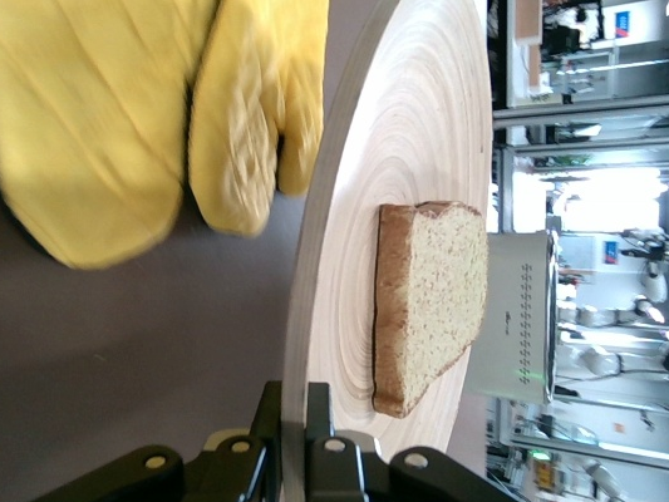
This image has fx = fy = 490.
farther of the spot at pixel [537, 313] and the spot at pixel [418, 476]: The spot at pixel [537, 313]
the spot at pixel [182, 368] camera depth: 0.27 metres
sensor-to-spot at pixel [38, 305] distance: 0.20 metres
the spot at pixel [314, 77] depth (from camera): 0.36 metres
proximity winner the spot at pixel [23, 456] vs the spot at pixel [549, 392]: The spot at pixel [23, 456]
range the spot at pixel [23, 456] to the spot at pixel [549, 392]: 0.66 metres
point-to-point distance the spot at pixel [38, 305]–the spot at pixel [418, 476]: 0.17 metres
